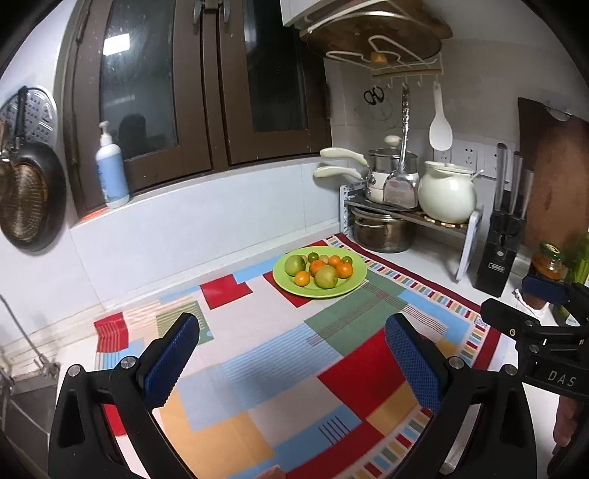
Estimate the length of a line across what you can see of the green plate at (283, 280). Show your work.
Actual size ≈ 21.9 cm
Opposite edges: (272, 271), (366, 271)
Size in the image = 366 - 272 = 94 px
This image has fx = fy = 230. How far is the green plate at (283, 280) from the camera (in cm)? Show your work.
Distance = focal length × actual size / size in the image = 230 × 21.9 / 94 = 53.6 cm
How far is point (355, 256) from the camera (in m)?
0.56
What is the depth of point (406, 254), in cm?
58.6
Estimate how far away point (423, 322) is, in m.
0.35
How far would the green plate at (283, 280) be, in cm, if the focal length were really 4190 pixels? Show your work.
Distance = focal length × actual size / size in the image = 4190 × 21.9 / 94 = 976.2 cm
